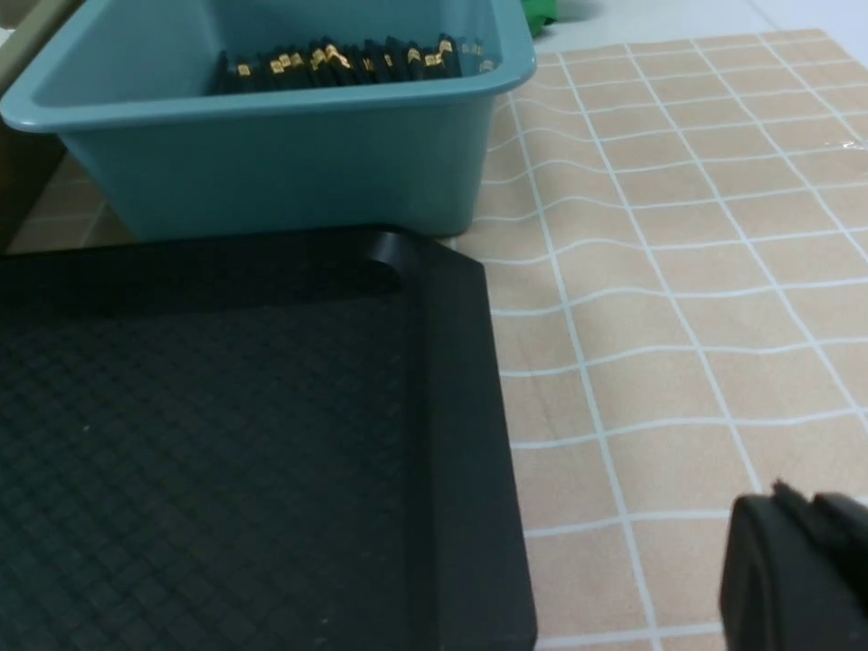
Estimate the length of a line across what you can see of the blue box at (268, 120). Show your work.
Real size ≈ 19.9 cm
Edge pixels: (4, 120), (490, 120)
Size in pixels = 490 - 4 = 486 px
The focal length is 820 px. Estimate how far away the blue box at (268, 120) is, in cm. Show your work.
Depth = focal length * real size / size in pixels = 820 * 19.9 / 486 = 33.6 cm
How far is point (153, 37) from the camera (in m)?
0.488
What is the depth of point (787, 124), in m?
0.492
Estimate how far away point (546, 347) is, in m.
0.348
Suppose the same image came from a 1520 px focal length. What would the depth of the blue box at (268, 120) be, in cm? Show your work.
Depth = focal length * real size / size in pixels = 1520 * 19.9 / 486 = 62.2 cm
